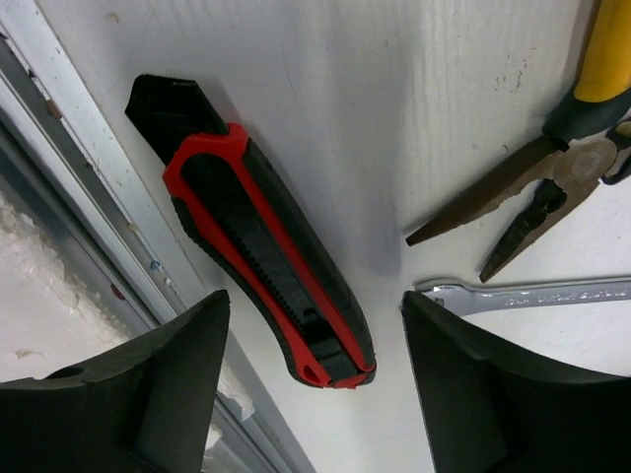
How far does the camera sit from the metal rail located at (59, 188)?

It's roughly 122 millimeters from the lens.

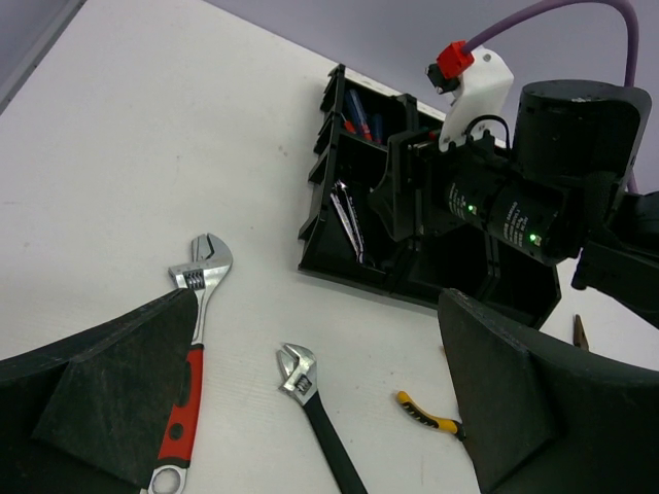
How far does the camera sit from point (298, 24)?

It's roughly 641 millimeters from the lens.

